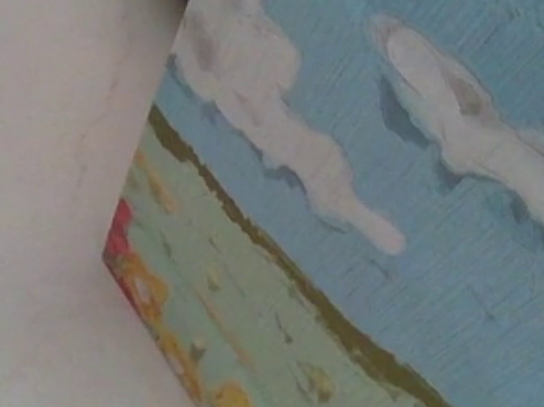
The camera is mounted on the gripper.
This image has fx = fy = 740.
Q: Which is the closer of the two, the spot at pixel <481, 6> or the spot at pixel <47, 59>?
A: The spot at pixel <481, 6>.
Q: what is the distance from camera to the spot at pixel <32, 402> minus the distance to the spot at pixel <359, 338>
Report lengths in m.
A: 0.08 m.
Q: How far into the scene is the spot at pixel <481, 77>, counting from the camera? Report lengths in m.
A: 0.17 m.
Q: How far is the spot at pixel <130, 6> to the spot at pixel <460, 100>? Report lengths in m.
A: 0.34 m.
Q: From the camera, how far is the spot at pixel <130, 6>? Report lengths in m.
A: 0.47 m.
